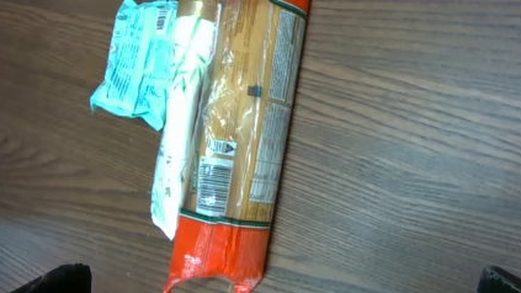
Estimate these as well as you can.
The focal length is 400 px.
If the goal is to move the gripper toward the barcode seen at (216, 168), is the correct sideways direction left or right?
left
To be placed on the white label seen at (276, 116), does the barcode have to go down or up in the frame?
up
